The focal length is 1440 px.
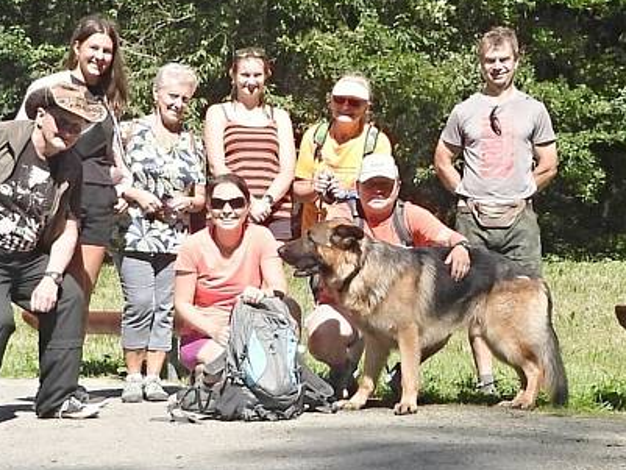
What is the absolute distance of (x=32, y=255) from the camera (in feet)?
24.2

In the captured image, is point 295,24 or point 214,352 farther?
point 295,24

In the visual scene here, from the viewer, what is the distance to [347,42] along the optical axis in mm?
22858

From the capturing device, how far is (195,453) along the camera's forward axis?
637 centimetres

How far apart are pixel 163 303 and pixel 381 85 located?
14.6 m

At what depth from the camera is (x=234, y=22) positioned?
2341 centimetres

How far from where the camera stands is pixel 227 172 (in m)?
8.10

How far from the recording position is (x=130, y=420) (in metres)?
7.54

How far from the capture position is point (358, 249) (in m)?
7.50

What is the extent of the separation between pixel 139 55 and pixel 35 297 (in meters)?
17.3

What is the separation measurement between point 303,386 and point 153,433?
93 cm

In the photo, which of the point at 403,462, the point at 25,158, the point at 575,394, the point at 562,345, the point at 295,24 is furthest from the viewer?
the point at 295,24

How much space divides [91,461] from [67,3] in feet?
66.0

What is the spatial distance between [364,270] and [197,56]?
54.2 feet

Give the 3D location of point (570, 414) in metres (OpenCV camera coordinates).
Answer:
(1.36, 0.95, 7.59)

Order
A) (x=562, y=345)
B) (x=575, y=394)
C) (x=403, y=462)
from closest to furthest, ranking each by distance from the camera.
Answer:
(x=403, y=462) → (x=575, y=394) → (x=562, y=345)

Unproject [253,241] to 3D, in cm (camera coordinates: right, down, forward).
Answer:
(-32, 3, 784)

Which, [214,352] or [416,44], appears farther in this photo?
[416,44]

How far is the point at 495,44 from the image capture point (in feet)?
25.6

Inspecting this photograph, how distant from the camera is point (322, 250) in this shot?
7448 mm

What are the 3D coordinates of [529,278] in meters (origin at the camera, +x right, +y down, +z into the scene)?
(1.18, 0.24, 7.80)

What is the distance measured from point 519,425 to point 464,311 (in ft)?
2.82

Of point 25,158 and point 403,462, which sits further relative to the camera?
point 25,158
